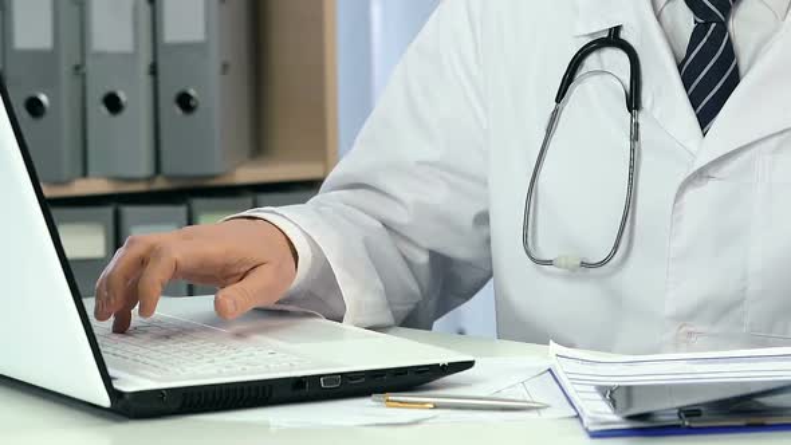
Measure longest side of the gold pen @ (453, 402). Round it. Don't use digits.
thirteen centimetres
How do the shirt cuff @ (295, 240) and the laptop keyboard @ (191, 350) compare, which is closer to the camera?
the laptop keyboard
the gold pen @ (453, 402) how wide
Round it. Don't use digits.
one centimetre
